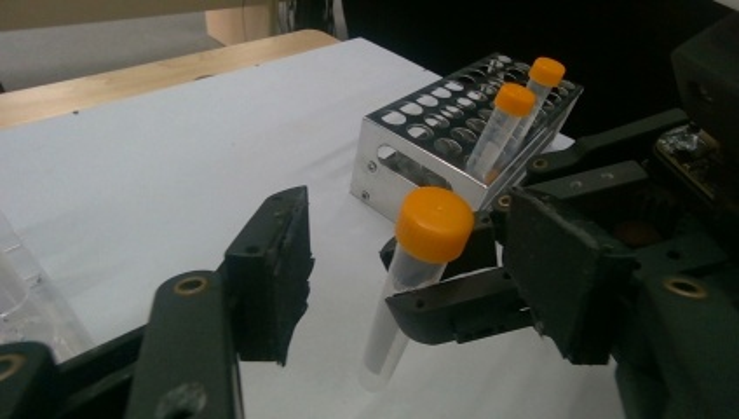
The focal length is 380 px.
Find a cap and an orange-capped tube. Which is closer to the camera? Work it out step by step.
Cap: pixel (515, 98), depth ~ 21.3 cm
Orange-capped tube: pixel (434, 222), depth ~ 10.3 cm
Depths: 10.3 < 21.3
Closer: orange-capped tube
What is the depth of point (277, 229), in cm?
8.1
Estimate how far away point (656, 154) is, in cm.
12.8
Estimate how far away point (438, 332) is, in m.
0.117
